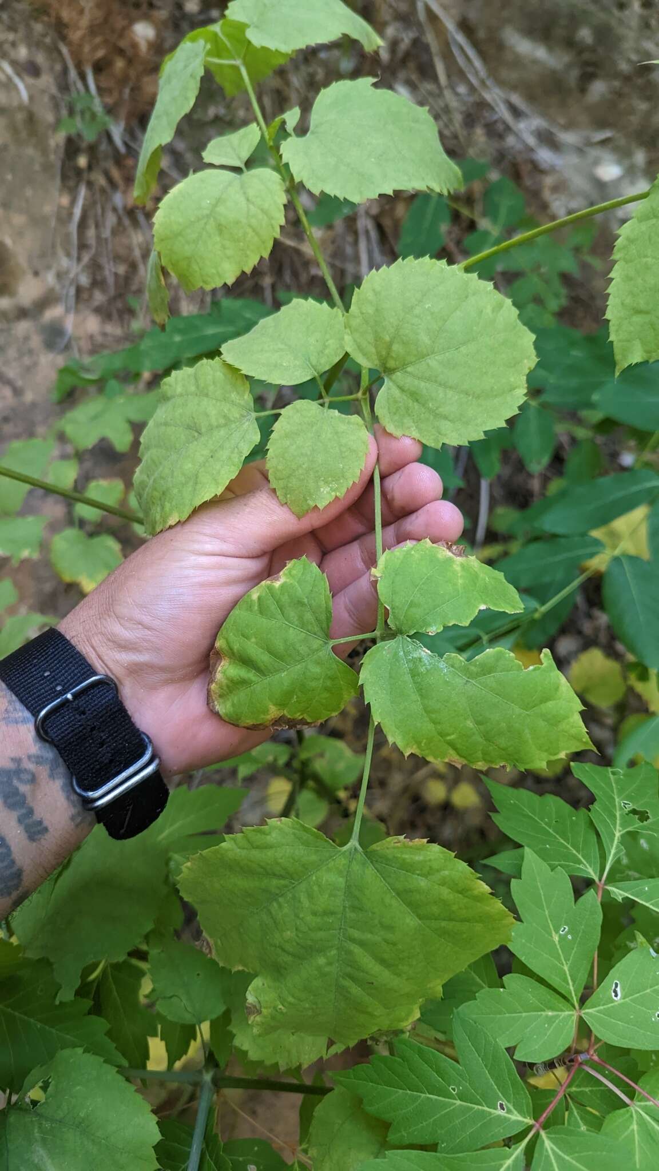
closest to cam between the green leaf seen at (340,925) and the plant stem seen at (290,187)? The green leaf is closer to the camera.
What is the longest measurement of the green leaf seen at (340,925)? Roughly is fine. Probably 11 centimeters.
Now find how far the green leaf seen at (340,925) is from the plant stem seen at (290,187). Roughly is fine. 29 centimeters
